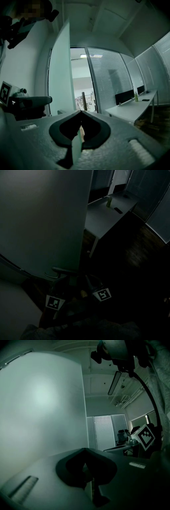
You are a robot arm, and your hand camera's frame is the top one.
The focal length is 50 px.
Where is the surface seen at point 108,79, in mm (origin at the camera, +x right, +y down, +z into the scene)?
(505, -120, 1047)

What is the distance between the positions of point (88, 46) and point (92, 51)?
0.556 feet

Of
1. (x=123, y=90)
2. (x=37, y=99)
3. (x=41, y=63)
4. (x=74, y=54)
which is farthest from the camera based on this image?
(x=74, y=54)

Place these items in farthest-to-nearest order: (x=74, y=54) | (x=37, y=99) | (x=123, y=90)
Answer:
(x=74, y=54), (x=123, y=90), (x=37, y=99)

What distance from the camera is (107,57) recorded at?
1192 mm

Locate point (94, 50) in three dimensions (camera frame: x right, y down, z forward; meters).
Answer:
(0.260, -0.928, 1.167)

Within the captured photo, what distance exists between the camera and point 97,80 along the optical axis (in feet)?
3.22

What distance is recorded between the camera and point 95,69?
1.03 m

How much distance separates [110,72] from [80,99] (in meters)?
2.14

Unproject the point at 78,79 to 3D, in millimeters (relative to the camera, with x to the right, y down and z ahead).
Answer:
(-376, -286, 2741)

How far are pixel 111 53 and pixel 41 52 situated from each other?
1.85 m

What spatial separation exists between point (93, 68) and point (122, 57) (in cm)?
124.9

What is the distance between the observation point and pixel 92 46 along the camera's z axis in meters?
1.13

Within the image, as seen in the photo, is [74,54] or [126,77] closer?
[126,77]

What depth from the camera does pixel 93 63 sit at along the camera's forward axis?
105.2 centimetres

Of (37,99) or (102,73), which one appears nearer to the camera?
(37,99)

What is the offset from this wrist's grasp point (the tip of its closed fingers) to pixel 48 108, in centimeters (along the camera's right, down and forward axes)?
(-59.0, 33.2, 56.1)

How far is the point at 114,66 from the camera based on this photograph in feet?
3.90

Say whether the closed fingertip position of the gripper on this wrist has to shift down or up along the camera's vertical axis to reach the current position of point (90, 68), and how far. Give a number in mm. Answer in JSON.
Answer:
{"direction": "up", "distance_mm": 382}

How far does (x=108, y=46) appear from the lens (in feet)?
4.15

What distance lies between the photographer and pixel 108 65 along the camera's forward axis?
3.761 feet

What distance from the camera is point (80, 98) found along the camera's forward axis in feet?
8.92

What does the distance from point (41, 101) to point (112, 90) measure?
1.15 metres

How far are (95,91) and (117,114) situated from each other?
1.656ft

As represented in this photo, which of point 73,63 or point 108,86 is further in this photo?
point 73,63

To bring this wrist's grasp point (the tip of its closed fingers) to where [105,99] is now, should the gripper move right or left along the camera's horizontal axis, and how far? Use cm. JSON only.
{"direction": "right", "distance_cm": 42.5}

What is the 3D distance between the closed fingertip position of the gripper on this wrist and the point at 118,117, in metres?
0.74
